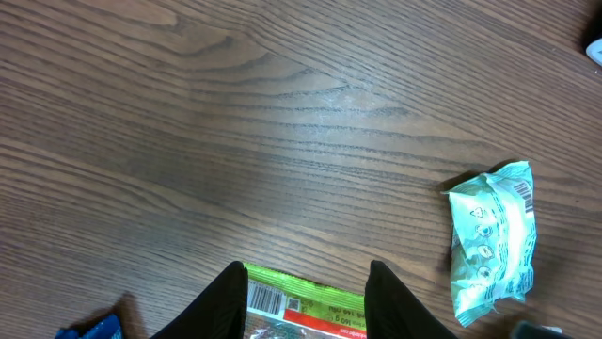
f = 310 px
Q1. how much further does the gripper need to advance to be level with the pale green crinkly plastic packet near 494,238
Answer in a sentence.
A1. For the fingertips to be even with the pale green crinkly plastic packet near 494,238, the arm must advance 118 mm.

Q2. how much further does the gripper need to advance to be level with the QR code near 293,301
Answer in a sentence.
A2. For the fingertips to be even with the QR code near 293,301, the arm must advance 105 mm.

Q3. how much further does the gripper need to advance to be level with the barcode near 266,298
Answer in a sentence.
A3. For the fingertips to be even with the barcode near 266,298, the arm must advance 101 mm.

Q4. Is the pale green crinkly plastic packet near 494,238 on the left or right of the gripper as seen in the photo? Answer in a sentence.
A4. Relative to the gripper, the pale green crinkly plastic packet near 494,238 is on the right.

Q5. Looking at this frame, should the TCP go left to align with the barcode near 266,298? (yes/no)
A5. Yes.

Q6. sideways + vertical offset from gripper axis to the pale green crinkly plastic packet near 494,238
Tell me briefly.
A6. Move 150 mm to the right and 79 mm down.

